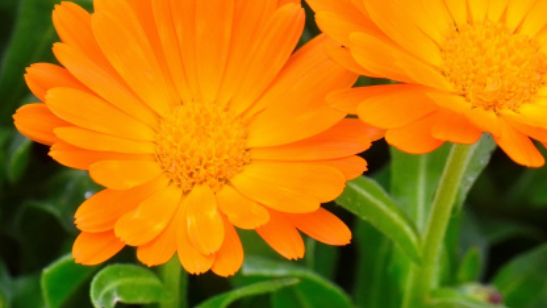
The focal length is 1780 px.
[request] Need the farther of the small green leaf at [40, 4] and the yellow flower center at [493, 66] from the camera.
[reply] the small green leaf
[request] How much distance separates the camera from the green stem at [430, 257]? No need to be exact.
[reply] Roughly 29 cm.
[request] depth from camera for point [207, 109]
No need to be exact.
[reply] About 28 cm.
[request] What's the straight distance from the small green leaf at [40, 4] over to the green stem at [430, 257]? No need to be exact.
[reply] Roughly 10 cm.
[request] From the camera, how far is point [188, 98]? No need to be exact.
[reply] Depth: 28 cm.
[request] Give the 3D distance separating the yellow flower center at [493, 66] and the calendula flower at [499, 19]. No need to be exact.
[reply] About 1 cm, straight-line.
